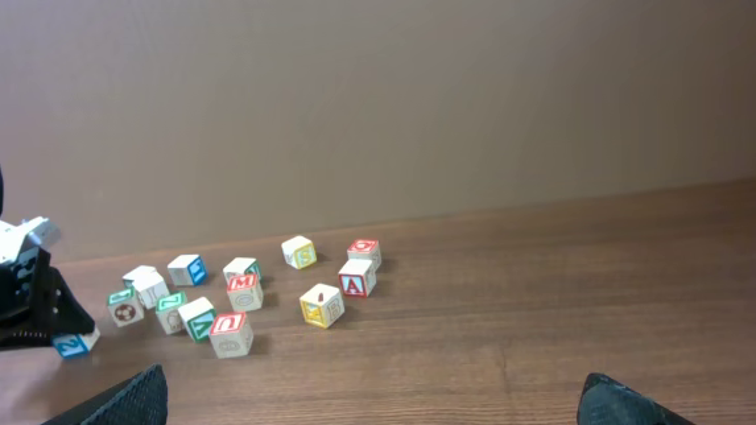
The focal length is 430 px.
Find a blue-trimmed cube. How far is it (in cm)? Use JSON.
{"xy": [190, 269], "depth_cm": 54.0}
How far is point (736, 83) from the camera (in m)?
0.53
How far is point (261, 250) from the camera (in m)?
0.61
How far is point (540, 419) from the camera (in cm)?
29.5
